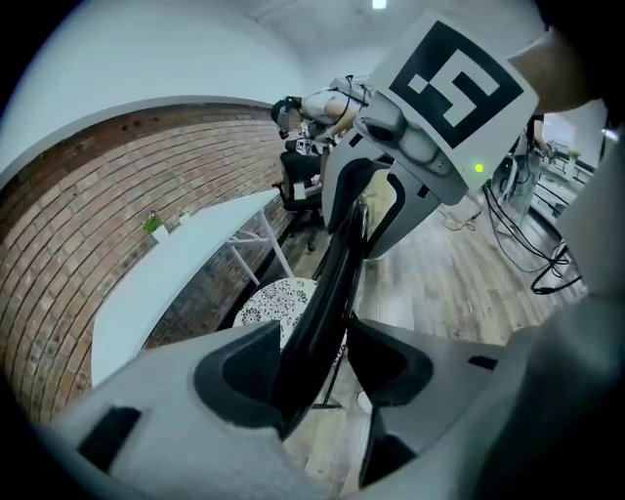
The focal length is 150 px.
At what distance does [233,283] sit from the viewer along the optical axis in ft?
3.446

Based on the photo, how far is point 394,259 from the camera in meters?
1.076

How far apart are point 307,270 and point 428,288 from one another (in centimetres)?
93.1

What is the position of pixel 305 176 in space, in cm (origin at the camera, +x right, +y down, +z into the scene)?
(-7.9, -82.3, 156.5)

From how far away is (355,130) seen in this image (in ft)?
0.342

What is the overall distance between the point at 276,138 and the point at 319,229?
121.6 centimetres

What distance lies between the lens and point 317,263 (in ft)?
4.226

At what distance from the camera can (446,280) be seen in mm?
809

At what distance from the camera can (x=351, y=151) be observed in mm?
117

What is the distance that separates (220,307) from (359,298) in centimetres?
97.7

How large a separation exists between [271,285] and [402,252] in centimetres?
105.0

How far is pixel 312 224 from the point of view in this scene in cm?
179.5

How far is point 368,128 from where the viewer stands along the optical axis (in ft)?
0.271

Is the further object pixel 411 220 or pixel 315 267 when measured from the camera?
pixel 315 267

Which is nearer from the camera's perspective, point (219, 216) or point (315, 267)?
point (219, 216)

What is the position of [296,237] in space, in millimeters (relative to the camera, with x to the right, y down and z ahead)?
(-181, -126, 1669)

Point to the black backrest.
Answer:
(328,283)

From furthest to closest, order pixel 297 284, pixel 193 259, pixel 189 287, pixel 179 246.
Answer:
1. pixel 189 287
2. pixel 297 284
3. pixel 179 246
4. pixel 193 259
